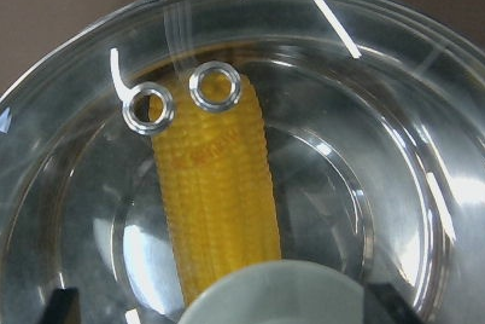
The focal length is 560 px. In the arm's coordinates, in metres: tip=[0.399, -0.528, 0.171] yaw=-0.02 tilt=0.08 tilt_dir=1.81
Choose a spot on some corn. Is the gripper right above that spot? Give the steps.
Corn: at (209, 154)
Spot straight below the gripper: (217, 300)
Gap right in the picture: about 0.000 m
Gap up in the picture: about 0.034 m
Picture right, in the arm's axes = (cos(yaw), sin(yaw)) = (cos(-0.02), sin(-0.02)) = (1.000, -0.020)
Picture up, in the arm's axes = (-sin(yaw), cos(yaw)) = (0.020, 1.000)
Move = gap right * picture right + gap up * picture up = 0.000 * (1.000, -0.020) + 0.034 * (0.020, 1.000) = (0.001, 0.034) m
New position = tip + move = (0.399, -0.528) + (0.001, 0.034) = (0.400, -0.494) m
Distance to move = sqrt(0.001^2 + 0.034^2) = 0.034 m
Lined up (within 0.02 m)? 0.034 >= 0.02, so no
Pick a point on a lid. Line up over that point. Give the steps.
Lid: at (409, 154)
Spot straight below the gripper: (217, 300)
Gap right in the picture: about 0.094 m
Gap up in the picture: about 0.030 m
Picture right, in the arm's axes = (cos(yaw), sin(yaw)) = (cos(-0.02), sin(-0.02)) = (1.000, -0.020)
Picture up, in the arm's axes = (-sin(yaw), cos(yaw)) = (0.020, 1.000)
Move = gap right * picture right + gap up * picture up = 0.094 * (1.000, -0.020) + 0.030 * (0.020, 1.000) = (0.095, 0.028) m
New position = tip + move = (0.399, -0.528) + (0.095, 0.028) = (0.494, -0.500) m
Distance to move = sqrt(0.095^2 + 0.028^2) = 0.099 m
Lined up to begin with (within 0.02 m)? 0.099 >= 0.02, so no
